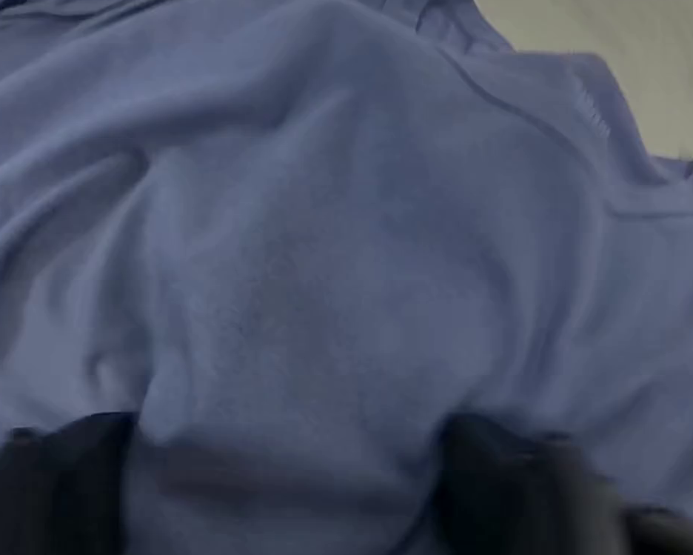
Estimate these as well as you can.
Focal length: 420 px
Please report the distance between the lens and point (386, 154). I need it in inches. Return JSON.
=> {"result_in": 5.1}
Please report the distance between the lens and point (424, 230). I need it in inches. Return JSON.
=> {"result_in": 4.9}
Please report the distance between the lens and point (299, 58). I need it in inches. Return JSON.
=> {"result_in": 5.3}
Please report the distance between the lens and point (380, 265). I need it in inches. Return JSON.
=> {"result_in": 4.7}
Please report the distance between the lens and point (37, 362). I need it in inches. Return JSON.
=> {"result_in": 4.0}
